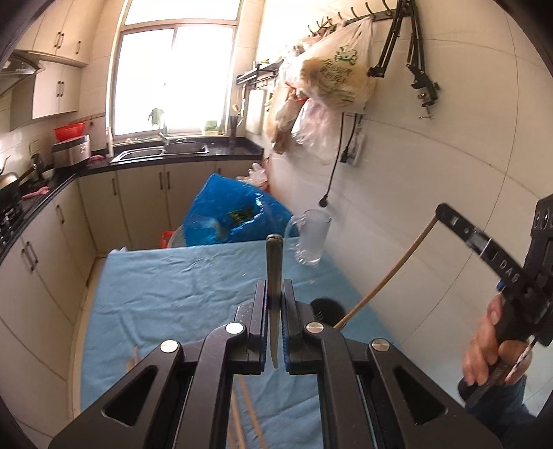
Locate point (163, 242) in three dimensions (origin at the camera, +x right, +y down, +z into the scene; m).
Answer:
(-0.541, 0.053, 0.933)

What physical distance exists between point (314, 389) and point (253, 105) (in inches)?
69.76

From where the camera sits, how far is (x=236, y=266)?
58.6cm

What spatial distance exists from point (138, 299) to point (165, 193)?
3.734 feet

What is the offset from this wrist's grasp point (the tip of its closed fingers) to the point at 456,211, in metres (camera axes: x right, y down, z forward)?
(0.167, -0.053, 0.011)

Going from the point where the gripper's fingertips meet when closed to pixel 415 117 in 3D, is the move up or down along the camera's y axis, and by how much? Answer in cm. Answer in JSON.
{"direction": "up", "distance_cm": 33.5}

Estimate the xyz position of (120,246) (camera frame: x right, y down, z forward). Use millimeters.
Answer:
(-1280, 128, 1423)

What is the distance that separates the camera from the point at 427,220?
1.440 ft

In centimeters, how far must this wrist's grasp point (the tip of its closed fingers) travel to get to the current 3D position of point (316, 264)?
53.1

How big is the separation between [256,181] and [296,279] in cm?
89.5

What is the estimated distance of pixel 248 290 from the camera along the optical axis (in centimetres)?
51.5

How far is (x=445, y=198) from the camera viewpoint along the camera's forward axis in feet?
1.253

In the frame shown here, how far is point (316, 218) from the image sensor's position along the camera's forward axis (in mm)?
589

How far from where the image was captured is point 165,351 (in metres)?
0.062

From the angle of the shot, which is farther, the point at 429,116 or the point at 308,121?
the point at 308,121

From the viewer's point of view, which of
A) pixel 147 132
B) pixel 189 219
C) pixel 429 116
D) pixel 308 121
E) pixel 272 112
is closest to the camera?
pixel 429 116

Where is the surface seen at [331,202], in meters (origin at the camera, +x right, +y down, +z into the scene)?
(0.227, -0.114, 0.817)

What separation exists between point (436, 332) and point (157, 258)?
0.817 m

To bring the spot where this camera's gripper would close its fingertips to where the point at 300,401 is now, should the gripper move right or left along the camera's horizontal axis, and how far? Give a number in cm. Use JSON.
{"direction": "right", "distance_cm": 4.8}

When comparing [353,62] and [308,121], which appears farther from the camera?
[308,121]

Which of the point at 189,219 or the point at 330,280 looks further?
the point at 189,219

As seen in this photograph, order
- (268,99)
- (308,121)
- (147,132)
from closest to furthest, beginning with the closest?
1. (308,121)
2. (268,99)
3. (147,132)

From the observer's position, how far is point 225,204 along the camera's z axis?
892 millimetres

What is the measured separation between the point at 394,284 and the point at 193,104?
6.667 ft

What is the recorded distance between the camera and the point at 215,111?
1718 mm

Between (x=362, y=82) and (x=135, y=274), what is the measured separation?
0.841 m

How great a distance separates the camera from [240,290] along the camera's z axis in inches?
20.21
